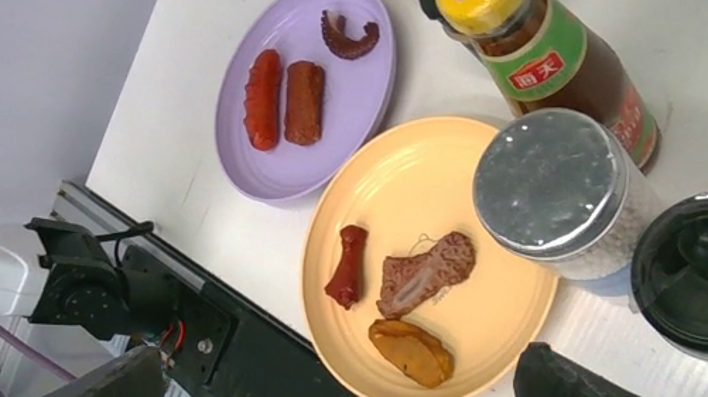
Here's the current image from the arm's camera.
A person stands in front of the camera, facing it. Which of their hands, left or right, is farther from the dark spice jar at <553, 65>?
right
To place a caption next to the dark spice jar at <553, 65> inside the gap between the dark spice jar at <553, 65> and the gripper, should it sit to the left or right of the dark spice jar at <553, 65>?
left
